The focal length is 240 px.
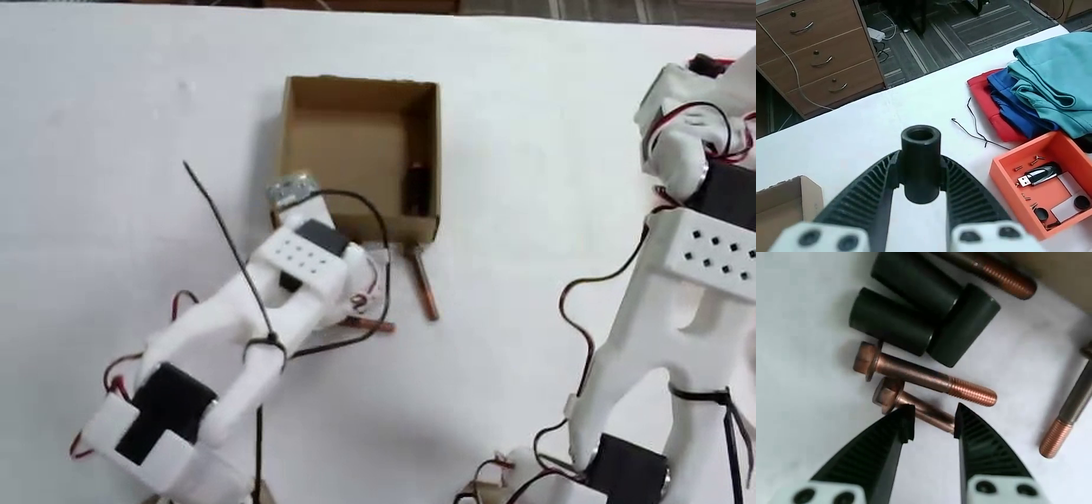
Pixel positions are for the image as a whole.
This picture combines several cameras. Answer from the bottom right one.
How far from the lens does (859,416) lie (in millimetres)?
137

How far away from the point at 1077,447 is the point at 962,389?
0.286 feet

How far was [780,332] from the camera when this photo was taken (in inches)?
4.68

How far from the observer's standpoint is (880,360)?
4.47 inches

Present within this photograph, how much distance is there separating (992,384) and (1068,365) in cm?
4.1

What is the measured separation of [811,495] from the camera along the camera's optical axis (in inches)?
2.84

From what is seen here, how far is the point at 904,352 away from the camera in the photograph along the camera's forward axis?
124 mm

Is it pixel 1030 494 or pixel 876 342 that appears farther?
pixel 876 342

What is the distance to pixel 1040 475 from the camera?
0.16 m

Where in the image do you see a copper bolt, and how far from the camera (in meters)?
[929, 414], 0.135 meters

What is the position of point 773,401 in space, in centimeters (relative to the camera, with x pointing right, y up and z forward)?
(-8.4, -1.3, 13.3)

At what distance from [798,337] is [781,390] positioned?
0.03 metres

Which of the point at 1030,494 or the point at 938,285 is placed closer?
the point at 1030,494

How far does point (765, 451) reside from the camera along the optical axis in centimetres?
14.6

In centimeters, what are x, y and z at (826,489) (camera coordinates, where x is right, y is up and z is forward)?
(-3.0, -3.4, 7.2)

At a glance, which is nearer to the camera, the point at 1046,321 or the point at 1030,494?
the point at 1030,494

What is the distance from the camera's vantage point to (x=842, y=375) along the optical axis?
128 millimetres

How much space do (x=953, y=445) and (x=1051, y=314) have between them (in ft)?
0.30
